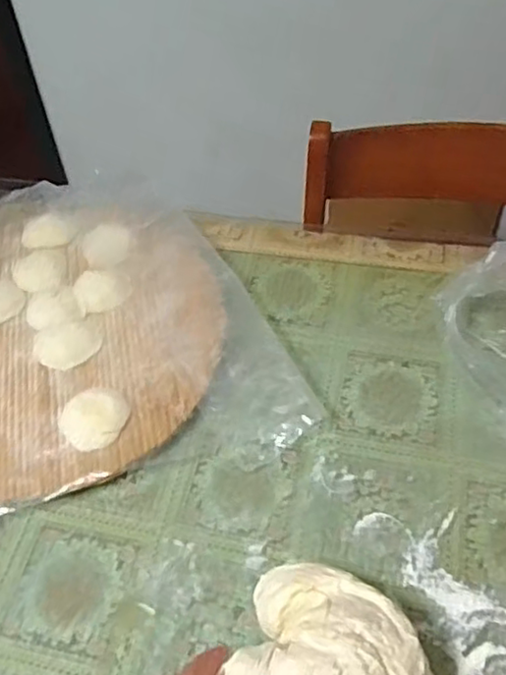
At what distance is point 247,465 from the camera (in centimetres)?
64.5

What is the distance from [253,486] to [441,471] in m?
0.180

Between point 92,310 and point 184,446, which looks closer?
point 184,446

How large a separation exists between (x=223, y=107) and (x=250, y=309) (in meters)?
0.948

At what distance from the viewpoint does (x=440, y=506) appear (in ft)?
2.020

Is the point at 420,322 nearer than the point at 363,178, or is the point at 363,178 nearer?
the point at 420,322

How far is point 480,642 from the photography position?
0.544 meters

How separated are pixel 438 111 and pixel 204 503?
122.4 centimetres

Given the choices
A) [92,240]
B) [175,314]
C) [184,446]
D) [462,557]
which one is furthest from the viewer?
[92,240]

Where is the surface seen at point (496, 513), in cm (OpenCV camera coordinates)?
(21.8, 15.8, 61.1)

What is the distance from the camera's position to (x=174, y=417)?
26.08 inches

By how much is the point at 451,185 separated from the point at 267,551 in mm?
507

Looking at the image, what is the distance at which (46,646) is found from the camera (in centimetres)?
55.5

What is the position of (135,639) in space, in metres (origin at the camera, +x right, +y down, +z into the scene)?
(-0.099, 0.252, 0.556)

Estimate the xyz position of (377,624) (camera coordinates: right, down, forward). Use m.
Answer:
(0.090, 0.208, 0.492)

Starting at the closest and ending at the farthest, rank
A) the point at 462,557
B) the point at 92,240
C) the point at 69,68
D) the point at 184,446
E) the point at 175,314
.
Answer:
the point at 462,557 < the point at 184,446 < the point at 175,314 < the point at 92,240 < the point at 69,68

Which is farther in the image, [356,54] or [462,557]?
[356,54]

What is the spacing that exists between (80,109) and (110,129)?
3.27 inches

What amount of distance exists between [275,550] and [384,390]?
8.11 inches

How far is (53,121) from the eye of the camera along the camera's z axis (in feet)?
5.076

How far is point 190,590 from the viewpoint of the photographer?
1.885 feet

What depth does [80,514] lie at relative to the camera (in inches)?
24.57

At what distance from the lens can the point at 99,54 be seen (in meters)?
1.442
